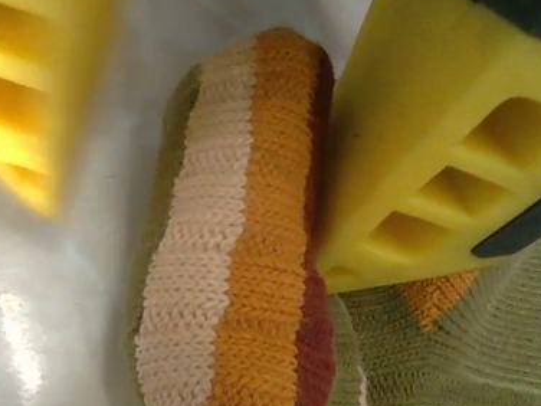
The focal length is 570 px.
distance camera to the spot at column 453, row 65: 7 cm
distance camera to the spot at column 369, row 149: 9 cm
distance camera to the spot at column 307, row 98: 9 cm
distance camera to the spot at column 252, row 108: 9 cm
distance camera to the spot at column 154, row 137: 12 cm
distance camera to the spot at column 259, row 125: 9 cm
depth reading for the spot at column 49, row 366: 10 cm
